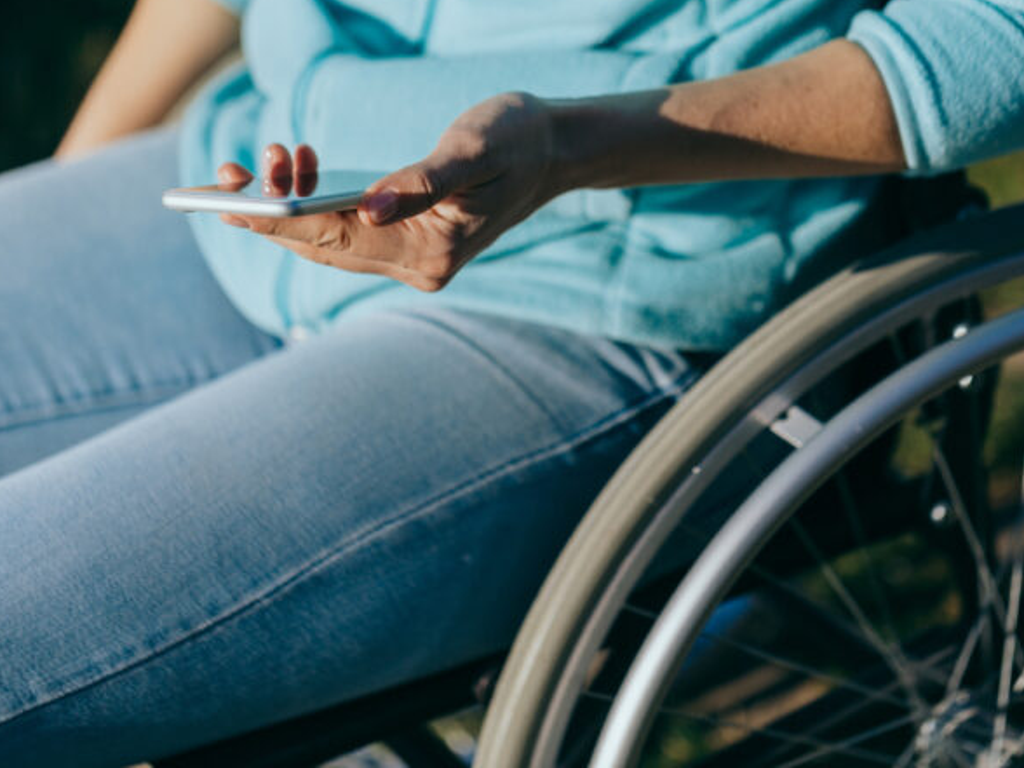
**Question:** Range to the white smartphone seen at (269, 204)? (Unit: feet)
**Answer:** 3.6

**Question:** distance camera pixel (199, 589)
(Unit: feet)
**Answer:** 4.2

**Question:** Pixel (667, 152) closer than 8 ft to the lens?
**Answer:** Yes

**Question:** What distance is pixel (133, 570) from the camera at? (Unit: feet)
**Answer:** 4.2

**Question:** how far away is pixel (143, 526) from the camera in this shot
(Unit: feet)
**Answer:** 4.2

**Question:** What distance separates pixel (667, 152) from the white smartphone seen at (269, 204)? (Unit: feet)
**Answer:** 0.9

